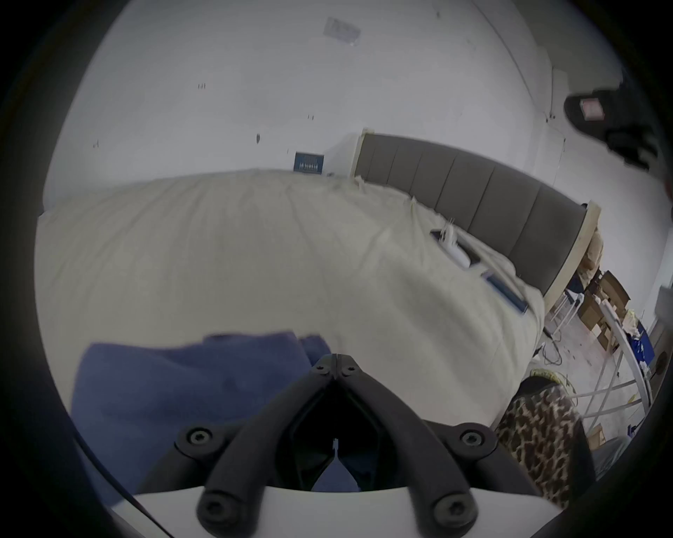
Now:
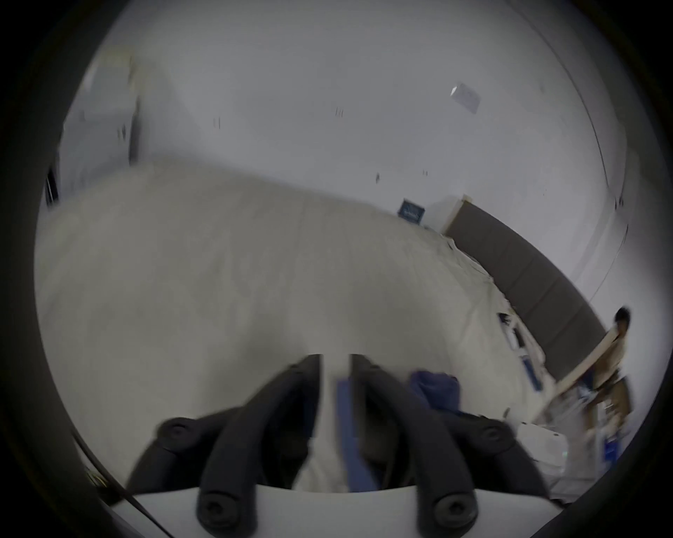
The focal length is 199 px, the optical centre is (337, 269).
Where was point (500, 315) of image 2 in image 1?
[433, 233]
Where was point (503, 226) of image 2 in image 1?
[410, 141]
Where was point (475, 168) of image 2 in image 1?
[369, 100]
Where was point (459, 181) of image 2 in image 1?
[354, 117]
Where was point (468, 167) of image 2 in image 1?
[361, 100]
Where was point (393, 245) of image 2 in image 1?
[264, 193]
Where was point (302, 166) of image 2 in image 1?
[177, 156]
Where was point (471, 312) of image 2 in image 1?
[379, 234]
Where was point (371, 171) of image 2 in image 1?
[249, 134]
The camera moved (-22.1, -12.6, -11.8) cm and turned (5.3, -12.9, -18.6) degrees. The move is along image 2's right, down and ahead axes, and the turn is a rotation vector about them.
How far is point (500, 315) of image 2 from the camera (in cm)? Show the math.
In image 1: (433, 233)
Lens distortion: too large to triangulate
Depth: about 58.6 cm
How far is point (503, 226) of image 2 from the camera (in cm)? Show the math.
In image 1: (410, 141)
Lens distortion: too large to triangulate
Depth: about 77.1 cm
